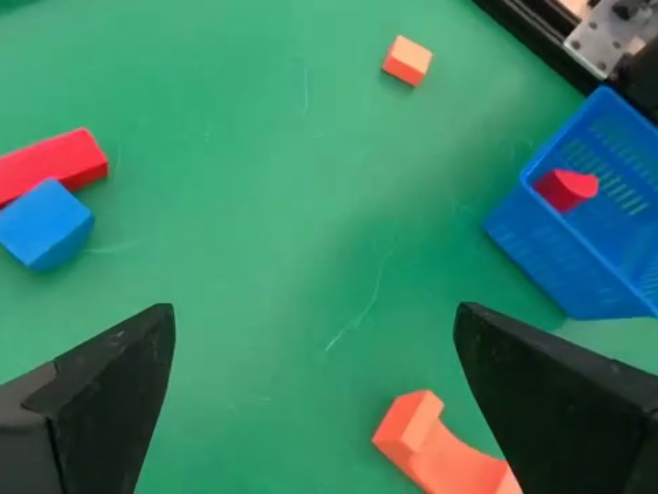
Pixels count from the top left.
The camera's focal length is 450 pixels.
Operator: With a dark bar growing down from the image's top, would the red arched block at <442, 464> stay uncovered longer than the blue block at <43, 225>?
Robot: Yes
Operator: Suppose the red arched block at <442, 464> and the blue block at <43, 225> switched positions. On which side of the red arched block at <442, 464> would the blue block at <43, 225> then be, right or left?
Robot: Right
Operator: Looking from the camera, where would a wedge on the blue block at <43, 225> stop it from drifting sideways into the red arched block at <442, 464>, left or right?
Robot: Right
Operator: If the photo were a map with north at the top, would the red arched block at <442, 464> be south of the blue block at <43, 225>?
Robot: Yes
